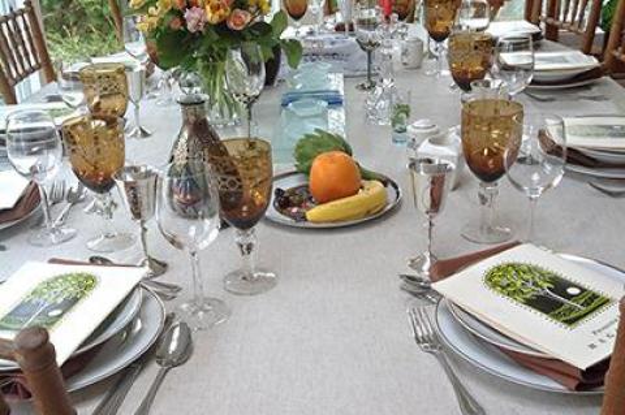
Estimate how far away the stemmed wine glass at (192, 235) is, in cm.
88.2
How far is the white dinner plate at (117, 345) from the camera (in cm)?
79.8
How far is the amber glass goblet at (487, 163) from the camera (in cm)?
106.6
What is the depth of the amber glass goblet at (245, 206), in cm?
94.3
